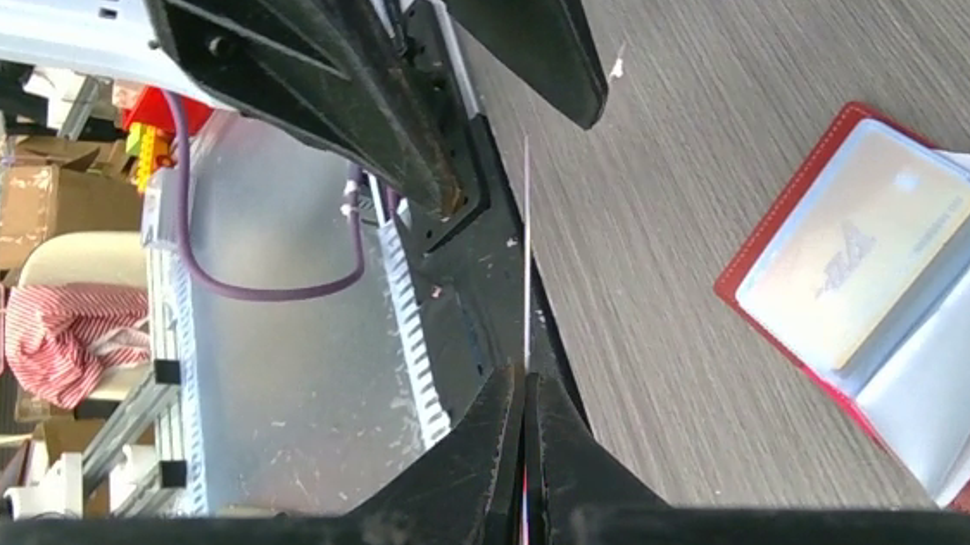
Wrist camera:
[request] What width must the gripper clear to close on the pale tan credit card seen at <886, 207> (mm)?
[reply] About 58 millimeters
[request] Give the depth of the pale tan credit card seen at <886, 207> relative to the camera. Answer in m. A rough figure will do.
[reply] About 0.30 meters
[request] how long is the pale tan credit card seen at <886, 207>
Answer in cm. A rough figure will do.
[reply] About 9 centimeters
